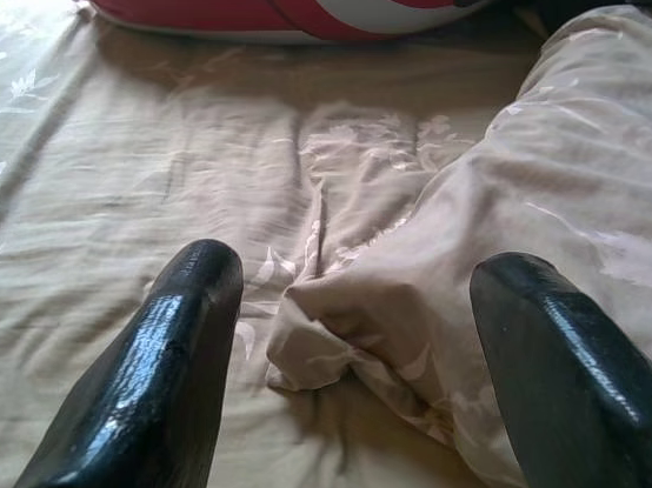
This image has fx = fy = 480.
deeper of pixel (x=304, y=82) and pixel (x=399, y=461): pixel (x=304, y=82)
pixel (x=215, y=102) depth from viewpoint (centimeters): 56.7
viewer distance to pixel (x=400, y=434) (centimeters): 31.4
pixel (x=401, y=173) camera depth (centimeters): 50.3
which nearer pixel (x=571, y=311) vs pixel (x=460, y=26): pixel (x=571, y=311)
